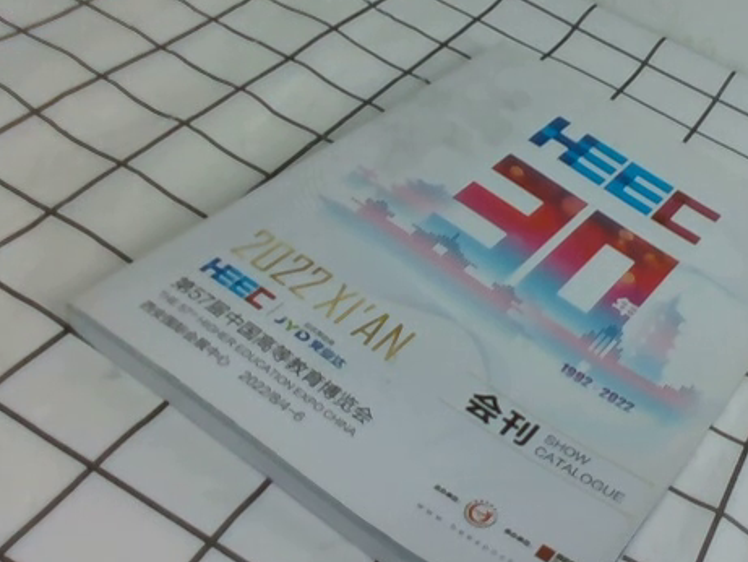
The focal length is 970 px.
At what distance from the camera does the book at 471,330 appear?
about 39.9 cm

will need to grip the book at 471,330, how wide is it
about 21.6 cm

